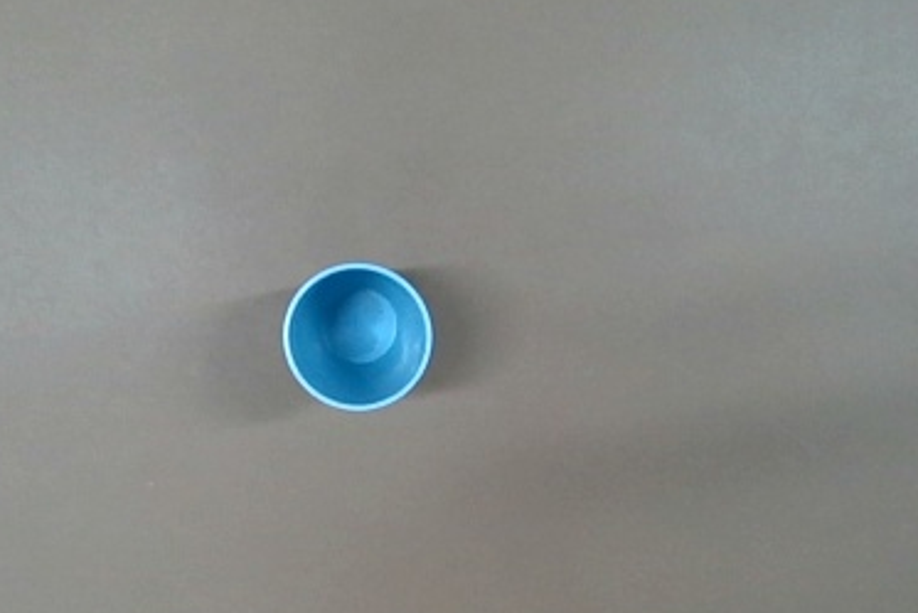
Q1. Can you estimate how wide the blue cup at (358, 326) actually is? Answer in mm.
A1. 89 millimeters wide.

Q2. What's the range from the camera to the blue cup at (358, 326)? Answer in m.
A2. Approximately 0.600 meters.

